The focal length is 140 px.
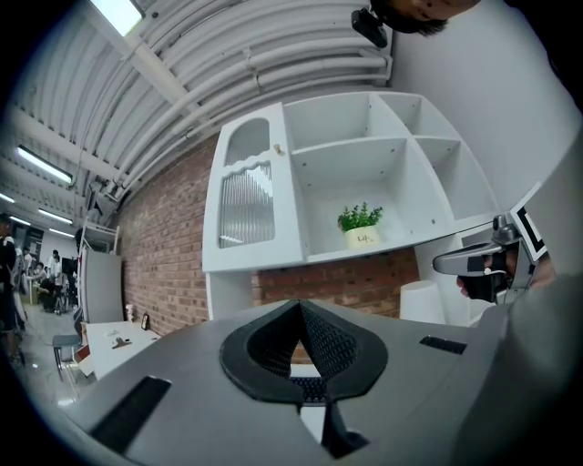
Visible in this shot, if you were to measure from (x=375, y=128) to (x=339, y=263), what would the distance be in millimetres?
633

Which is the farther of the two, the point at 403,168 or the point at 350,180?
the point at 350,180

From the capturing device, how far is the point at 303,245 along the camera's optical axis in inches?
12.84

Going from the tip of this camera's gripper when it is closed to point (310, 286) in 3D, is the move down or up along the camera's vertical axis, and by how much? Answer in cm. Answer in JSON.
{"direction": "down", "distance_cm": 18.2}

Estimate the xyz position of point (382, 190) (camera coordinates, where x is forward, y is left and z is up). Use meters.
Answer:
(0.527, -0.382, 0.181)

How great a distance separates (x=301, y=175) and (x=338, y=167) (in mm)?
136

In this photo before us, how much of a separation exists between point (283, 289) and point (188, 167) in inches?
55.15

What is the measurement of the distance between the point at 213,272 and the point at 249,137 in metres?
0.489

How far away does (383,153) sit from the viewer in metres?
0.390

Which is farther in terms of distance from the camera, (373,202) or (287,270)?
(287,270)

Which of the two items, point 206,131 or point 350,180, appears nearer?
point 350,180

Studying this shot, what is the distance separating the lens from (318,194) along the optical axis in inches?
23.29

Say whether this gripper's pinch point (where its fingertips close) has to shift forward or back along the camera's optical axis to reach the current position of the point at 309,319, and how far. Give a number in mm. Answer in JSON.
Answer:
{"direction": "back", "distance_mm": 18}

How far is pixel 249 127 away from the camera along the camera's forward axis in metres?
0.467

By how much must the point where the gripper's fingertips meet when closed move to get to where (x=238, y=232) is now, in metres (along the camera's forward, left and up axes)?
(0.247, 0.159, 0.053)

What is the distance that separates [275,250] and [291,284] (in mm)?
348

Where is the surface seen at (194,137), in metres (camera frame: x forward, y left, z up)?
(1.041, 1.001, 0.950)

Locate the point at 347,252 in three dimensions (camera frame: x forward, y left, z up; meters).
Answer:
(0.288, -0.116, -0.045)

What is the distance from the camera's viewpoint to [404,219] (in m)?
0.456

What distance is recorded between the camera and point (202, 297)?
69.9 cm

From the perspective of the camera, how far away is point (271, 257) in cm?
30.7

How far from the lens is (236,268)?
0.324m

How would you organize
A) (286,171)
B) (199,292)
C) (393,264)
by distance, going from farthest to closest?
(199,292) → (393,264) → (286,171)

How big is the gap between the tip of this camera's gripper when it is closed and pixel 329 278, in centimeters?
49.6

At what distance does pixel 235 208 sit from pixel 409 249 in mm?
705

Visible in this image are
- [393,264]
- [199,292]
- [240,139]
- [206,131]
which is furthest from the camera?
[206,131]

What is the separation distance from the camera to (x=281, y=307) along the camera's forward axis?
96mm
